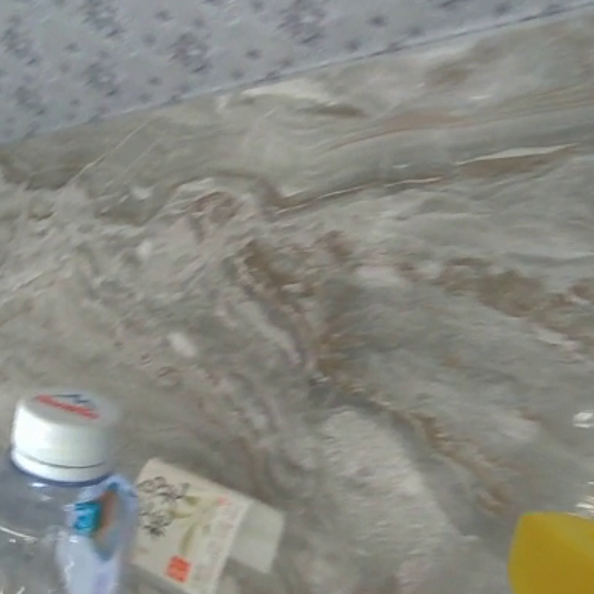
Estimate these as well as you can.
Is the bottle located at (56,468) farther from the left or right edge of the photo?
Right.
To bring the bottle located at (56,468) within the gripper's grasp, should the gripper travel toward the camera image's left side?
Yes.
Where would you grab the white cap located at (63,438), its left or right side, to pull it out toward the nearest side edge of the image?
Left.
